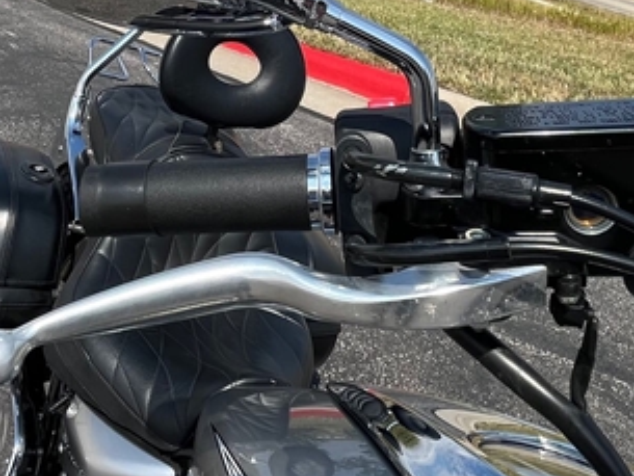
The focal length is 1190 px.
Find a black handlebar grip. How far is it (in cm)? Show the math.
Location: (196, 196)
Edge pixels: (82, 200), (306, 192)
Size in pixels = sqrt((306 - 82)**2 + (200 - 192)**2) = 224 px
Physical size ~ 11.5 cm
Depth = focal length * physical size / size in pixels = 1190 * 11.5 / 224 = 61.1 cm
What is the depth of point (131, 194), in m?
0.611
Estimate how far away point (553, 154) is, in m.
0.596
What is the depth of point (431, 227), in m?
0.614
